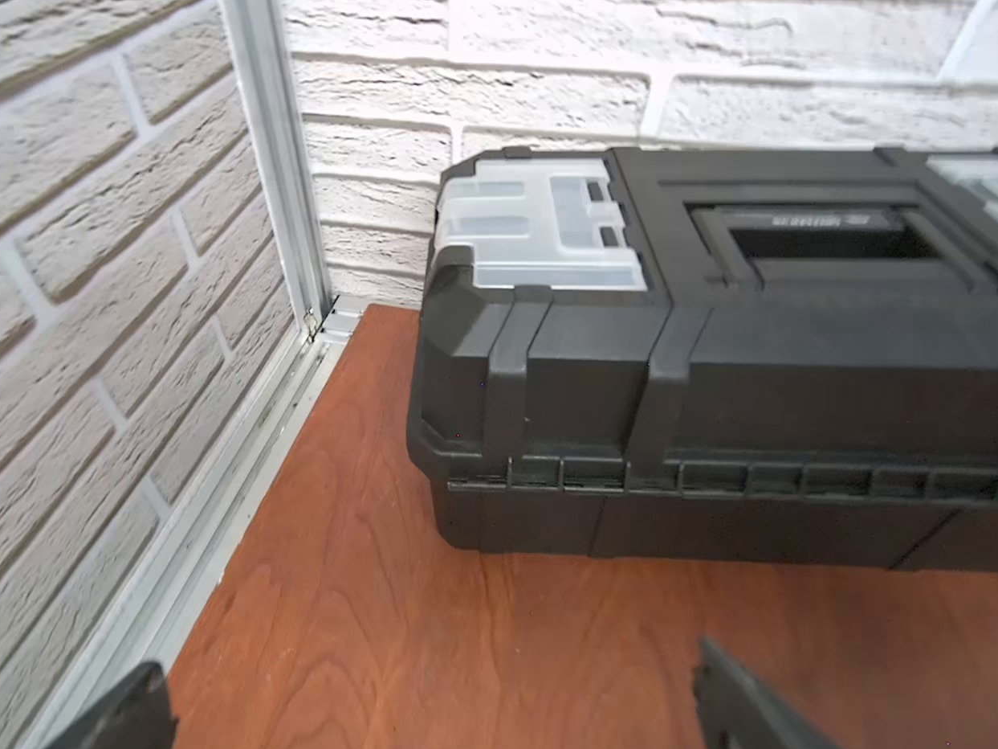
How far are the gripper fingertips from the toolbox at [763, 372]?
20.2 cm.
